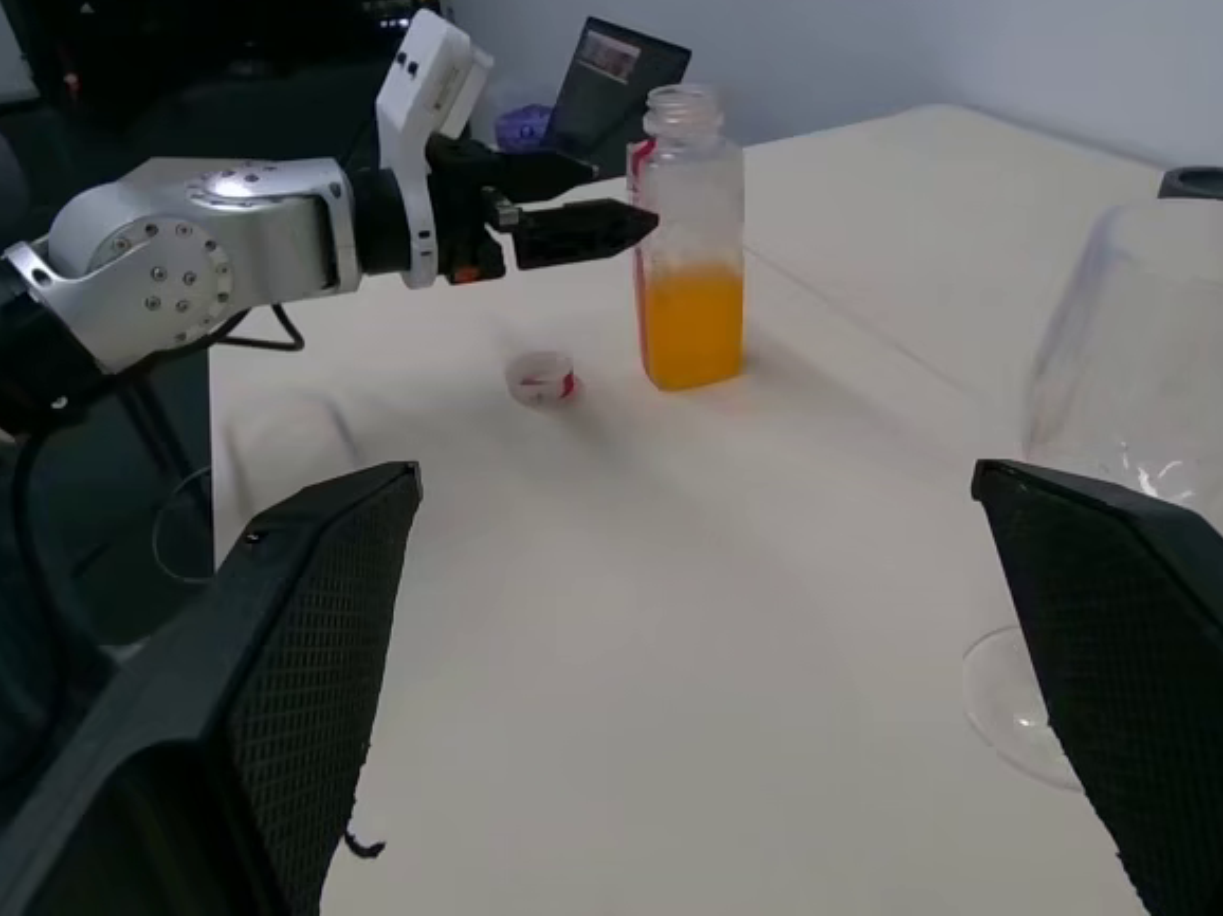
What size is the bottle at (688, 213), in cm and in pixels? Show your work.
Real span ~ 15.8 cm
Endpoints: (682, 85), (697, 385)
Span in the image = sqrt((697 - 682)**2 + (385 - 85)**2) = 300 px
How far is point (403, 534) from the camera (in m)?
0.096
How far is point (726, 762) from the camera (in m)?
0.282
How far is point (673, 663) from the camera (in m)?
0.318
